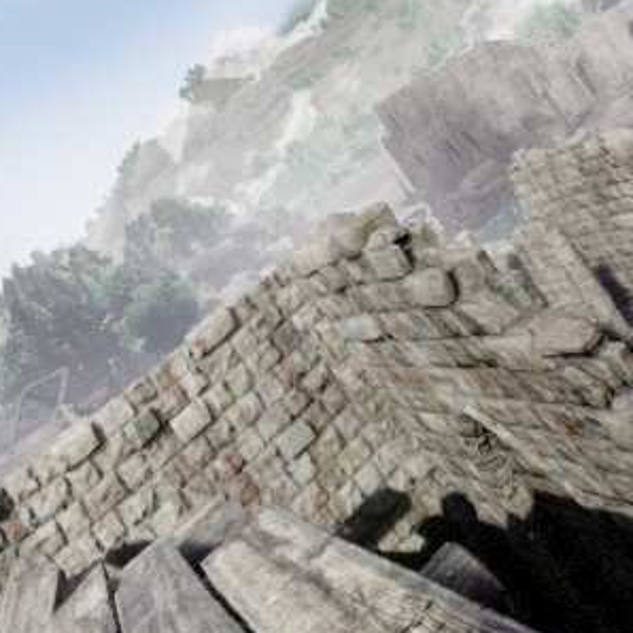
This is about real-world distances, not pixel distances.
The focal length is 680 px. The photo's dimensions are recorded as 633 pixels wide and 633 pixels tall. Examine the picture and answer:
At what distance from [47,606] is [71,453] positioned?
236 cm

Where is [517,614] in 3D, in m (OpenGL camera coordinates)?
(3.08, -4.51, -12.18)

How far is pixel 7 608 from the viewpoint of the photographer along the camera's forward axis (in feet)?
26.5

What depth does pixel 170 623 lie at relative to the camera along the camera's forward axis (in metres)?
5.16

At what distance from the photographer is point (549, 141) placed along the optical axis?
6300 cm

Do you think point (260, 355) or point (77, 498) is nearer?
point (77, 498)

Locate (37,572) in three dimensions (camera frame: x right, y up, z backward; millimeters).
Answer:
(-3315, -2910, -8467)

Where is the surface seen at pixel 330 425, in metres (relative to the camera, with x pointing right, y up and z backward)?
(0.17, -1.62, -11.42)

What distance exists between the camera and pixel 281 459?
36.4 ft

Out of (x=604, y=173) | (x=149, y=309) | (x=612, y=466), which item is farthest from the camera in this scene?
(x=149, y=309)

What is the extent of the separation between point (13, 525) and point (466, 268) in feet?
22.7

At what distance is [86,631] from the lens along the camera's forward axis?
254 inches

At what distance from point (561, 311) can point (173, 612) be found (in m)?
4.69

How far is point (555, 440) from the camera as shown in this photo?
8.03 metres

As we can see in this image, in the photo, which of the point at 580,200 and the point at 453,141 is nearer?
the point at 580,200

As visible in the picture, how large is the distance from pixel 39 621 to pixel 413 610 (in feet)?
19.5

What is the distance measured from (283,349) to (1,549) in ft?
15.7

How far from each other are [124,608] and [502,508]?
613cm

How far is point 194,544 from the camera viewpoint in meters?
7.14

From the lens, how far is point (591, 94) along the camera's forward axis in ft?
206

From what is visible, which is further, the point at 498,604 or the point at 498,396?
the point at 498,396

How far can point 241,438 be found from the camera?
1086cm

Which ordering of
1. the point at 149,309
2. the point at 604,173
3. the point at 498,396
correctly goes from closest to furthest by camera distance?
the point at 498,396
the point at 604,173
the point at 149,309
